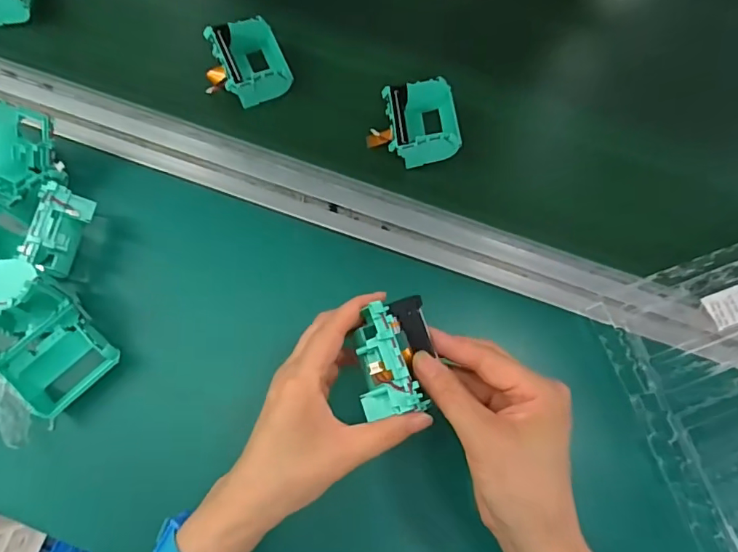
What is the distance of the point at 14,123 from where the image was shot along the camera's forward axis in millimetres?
374

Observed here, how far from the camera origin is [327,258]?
0.434 metres

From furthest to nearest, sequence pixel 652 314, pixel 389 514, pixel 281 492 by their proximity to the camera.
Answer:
pixel 652 314 > pixel 389 514 > pixel 281 492

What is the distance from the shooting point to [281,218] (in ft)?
1.462

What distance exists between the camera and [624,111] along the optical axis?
1.867 feet

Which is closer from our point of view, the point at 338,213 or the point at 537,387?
the point at 537,387

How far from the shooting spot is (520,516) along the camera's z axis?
261mm

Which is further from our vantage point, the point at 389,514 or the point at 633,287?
the point at 633,287

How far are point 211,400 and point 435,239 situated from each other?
0.780 feet

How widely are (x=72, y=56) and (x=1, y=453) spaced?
384 millimetres

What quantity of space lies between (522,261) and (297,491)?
274mm

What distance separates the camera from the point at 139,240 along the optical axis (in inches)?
17.06

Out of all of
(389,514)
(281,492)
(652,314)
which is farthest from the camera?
(652,314)

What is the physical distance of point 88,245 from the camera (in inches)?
16.55

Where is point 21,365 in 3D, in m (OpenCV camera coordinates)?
(-0.268, 0.069, 0.369)

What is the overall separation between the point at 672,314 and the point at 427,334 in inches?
9.81

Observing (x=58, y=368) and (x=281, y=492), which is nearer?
(x=281, y=492)

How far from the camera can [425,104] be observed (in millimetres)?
470

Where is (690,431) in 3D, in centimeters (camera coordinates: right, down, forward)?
(25.2, 12.2, 38.5)

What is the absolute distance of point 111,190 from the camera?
0.435m

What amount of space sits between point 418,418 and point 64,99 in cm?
44.3

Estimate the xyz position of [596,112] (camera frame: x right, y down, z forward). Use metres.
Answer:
(0.271, -0.194, 0.590)

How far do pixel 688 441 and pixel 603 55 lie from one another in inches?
17.36
